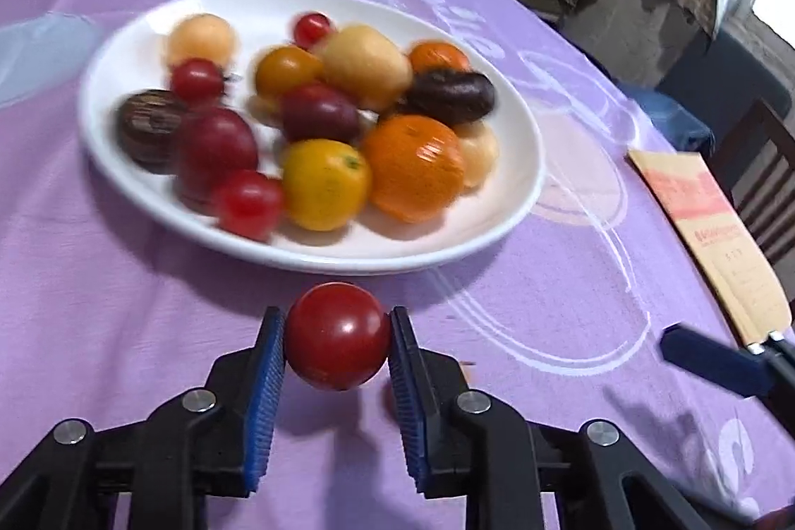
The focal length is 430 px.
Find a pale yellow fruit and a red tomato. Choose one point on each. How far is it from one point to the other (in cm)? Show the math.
Pale yellow fruit: pixel (364, 64), depth ≈ 19.8 cm
Red tomato: pixel (336, 328), depth ≈ 11.1 cm
Difference in the image plane ≈ 10.1 cm
Depth difference = 19.8 - 11.1 = 8.7 cm
Straight-line distance = √(difference in the image plane² + depth difference²) = √(10.1² + 8.7²) = 13.3 cm
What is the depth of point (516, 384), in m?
0.165
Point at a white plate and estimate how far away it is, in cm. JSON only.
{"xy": [129, 64], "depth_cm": 22.1}
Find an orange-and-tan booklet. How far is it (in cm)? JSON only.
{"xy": [670, 182], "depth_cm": 30.5}
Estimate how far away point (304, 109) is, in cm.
19.5
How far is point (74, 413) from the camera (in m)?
0.121
